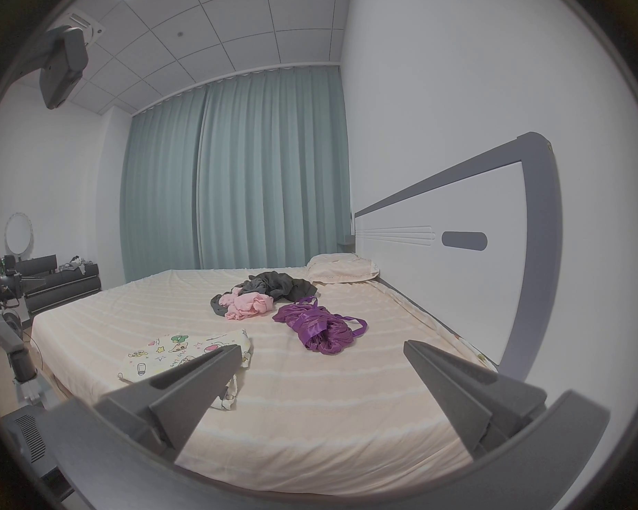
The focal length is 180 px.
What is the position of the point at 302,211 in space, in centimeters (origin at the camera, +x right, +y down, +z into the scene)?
(-17.2, -45.5, 184.4)

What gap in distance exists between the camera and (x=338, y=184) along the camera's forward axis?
1.85 meters

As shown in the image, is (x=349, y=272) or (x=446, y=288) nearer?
(x=446, y=288)

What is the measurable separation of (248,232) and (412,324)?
5.799ft

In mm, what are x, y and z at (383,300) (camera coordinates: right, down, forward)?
(280, 196, 738)

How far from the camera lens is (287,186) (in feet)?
5.93

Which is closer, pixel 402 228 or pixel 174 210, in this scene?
pixel 402 228

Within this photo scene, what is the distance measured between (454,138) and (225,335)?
2.628 feet

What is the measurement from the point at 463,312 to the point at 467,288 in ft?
0.20

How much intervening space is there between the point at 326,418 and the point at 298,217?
176.0 cm

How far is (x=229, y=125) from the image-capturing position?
169.2cm

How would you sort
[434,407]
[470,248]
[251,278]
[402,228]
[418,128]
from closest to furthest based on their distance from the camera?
[434,407]
[470,248]
[418,128]
[402,228]
[251,278]

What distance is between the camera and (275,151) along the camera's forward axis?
5.736 feet

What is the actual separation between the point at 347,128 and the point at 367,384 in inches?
86.58

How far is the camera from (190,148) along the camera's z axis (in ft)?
5.57

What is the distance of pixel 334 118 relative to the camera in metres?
1.74

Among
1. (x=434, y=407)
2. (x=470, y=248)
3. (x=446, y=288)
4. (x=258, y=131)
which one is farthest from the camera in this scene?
(x=258, y=131)

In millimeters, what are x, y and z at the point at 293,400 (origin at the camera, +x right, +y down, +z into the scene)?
(-47, 267, 270)

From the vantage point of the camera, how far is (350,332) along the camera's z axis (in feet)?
1.51

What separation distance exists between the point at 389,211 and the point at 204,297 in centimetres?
103.1

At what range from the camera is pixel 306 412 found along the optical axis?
0.24 m

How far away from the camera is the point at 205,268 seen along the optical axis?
1853 mm

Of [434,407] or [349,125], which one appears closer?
[434,407]
